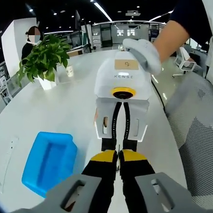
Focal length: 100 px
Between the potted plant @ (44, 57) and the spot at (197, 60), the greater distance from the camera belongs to the spot at (197, 60).
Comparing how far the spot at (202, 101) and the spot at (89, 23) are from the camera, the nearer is the spot at (202, 101).
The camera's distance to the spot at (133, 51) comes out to 10.4 cm.
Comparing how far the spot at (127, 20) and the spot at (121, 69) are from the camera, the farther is the spot at (127, 20).
